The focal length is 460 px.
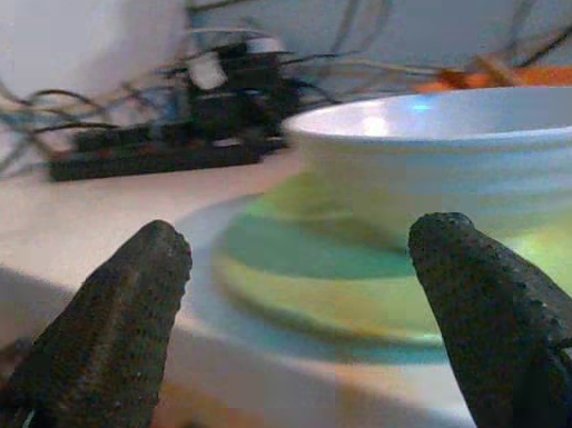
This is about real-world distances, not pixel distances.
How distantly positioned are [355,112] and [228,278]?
0.133 metres

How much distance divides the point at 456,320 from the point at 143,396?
5.8 centimetres

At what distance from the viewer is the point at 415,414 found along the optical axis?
5.41 inches

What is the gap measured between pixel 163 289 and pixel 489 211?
12.4cm

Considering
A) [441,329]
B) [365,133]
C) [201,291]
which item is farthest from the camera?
[365,133]

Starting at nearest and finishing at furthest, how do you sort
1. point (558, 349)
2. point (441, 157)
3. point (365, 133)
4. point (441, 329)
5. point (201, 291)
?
point (558, 349) < point (441, 329) < point (441, 157) < point (201, 291) < point (365, 133)

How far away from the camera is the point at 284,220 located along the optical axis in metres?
0.260

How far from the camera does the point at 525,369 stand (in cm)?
6.4

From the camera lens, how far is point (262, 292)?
0.613ft

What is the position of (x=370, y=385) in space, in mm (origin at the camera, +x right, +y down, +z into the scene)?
(27, 56, 147)

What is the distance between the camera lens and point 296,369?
160 millimetres

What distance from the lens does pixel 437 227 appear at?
0.098 metres

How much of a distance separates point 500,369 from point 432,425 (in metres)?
0.076

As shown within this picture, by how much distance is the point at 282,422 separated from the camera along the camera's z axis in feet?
0.569

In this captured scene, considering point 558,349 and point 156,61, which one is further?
point 156,61

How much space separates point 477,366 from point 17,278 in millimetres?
280

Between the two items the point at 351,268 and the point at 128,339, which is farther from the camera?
the point at 351,268

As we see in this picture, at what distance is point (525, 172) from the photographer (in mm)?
148

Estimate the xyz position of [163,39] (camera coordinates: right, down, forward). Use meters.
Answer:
(-0.212, -0.301, 0.752)

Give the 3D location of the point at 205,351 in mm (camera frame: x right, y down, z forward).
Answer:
(-34, 58, 185)

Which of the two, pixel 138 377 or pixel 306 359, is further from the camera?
pixel 306 359

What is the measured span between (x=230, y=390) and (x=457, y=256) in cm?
13.0

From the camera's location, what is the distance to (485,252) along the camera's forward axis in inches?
3.22
